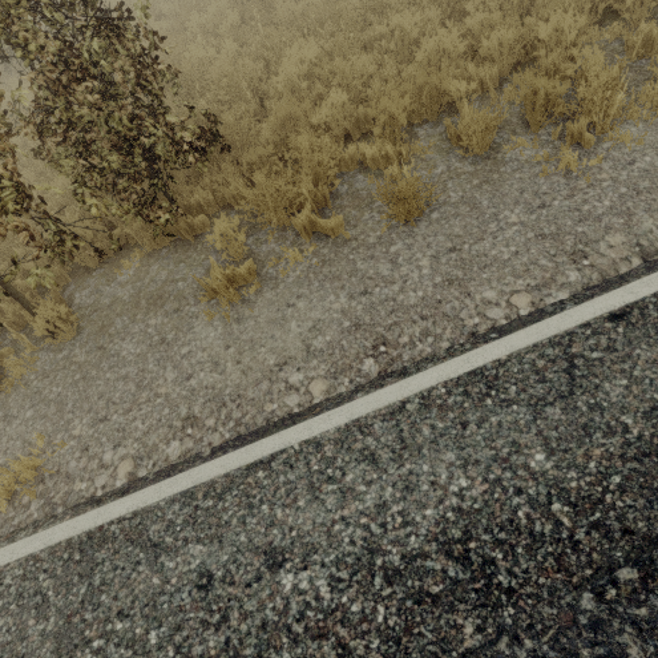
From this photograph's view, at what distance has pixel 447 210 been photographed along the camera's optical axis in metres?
4.68

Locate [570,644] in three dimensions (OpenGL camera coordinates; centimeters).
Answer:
(134, -175, -226)

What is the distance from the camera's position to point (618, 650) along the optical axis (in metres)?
2.19

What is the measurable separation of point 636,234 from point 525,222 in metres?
0.94

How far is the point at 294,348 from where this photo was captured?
4.23m

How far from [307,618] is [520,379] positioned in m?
2.27

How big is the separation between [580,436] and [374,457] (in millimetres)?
1442

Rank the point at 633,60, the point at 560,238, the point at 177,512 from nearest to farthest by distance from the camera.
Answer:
the point at 177,512
the point at 560,238
the point at 633,60

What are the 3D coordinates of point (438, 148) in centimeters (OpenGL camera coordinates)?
(134, 221, -531)

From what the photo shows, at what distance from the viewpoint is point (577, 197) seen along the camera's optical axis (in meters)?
4.29

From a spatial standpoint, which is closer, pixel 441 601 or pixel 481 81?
pixel 441 601

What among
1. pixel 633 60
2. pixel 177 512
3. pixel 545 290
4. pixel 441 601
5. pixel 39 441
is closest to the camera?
pixel 441 601

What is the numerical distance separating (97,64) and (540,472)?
5.50 m

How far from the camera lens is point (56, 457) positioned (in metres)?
4.30

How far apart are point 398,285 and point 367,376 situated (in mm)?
1070

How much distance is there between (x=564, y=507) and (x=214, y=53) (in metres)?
8.84

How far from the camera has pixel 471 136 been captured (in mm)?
5134

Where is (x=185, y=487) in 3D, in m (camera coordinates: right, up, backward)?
(-1.21, -1.34, -3.54)

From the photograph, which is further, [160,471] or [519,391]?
[160,471]

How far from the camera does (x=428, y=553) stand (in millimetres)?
2721

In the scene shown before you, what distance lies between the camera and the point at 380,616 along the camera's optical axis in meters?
2.59

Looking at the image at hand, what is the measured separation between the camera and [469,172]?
4.92 m

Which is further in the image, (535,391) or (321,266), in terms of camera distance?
(321,266)
